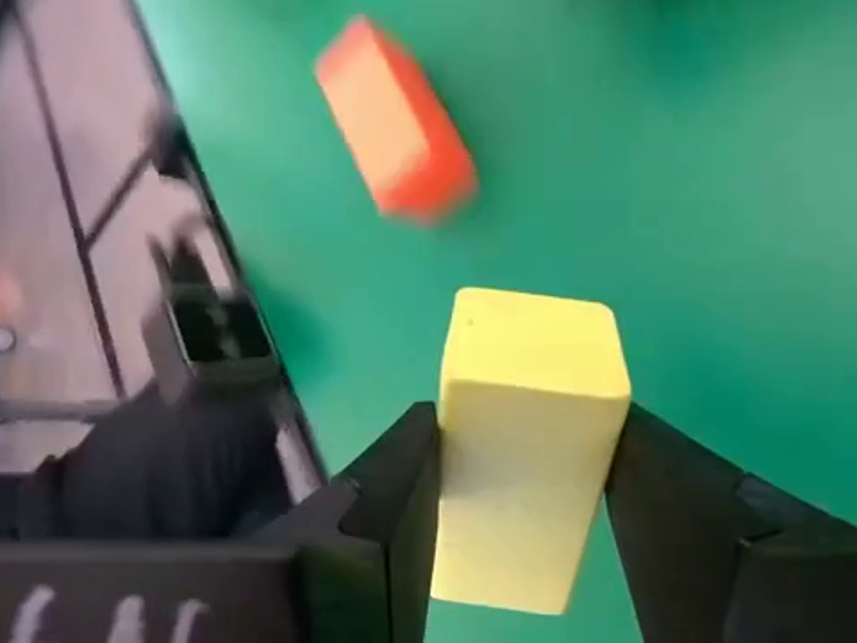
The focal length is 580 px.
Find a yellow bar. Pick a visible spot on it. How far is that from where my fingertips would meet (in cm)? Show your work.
Where the fingertips would meet: pixel (520, 424), depth: about 10.9 cm
Yellow bar: pixel (525, 440), depth: about 9.5 cm
Forward = object depth - fingertip depth = 9.5 - 10.9 = -1.4 cm
Right of the fingertips: about 0.0 cm
Down from the fingertips: about 0.0 cm
Total distance = sqrt(forward^2 + right^2 + down^2) = sqrt((-1.4)^2 + 0.0^2 + 0.0^2) = 1.4 cm
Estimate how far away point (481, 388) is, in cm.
9.0
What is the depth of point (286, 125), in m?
0.27
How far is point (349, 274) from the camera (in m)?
0.25
